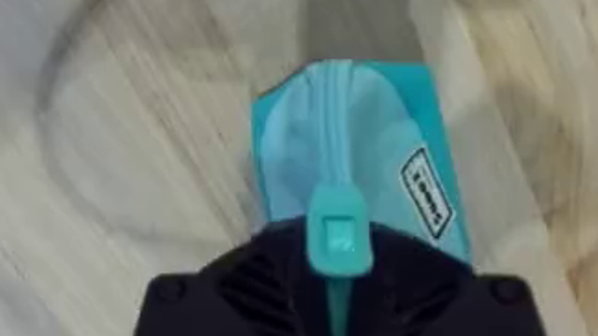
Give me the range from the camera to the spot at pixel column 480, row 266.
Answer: 32.4 centimeters.
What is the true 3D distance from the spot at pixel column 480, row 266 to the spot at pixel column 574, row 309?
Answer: 5.7 centimeters.
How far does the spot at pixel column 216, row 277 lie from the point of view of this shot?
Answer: 16.8 centimeters.
